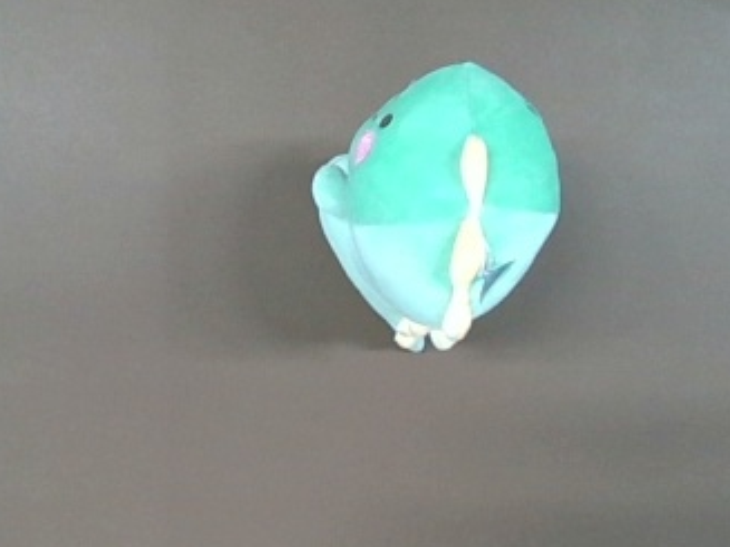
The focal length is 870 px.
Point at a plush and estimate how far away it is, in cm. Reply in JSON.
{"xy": [440, 206], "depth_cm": 40.4}
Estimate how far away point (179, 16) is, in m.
0.56
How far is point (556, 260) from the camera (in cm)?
57.4
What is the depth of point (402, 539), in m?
0.60
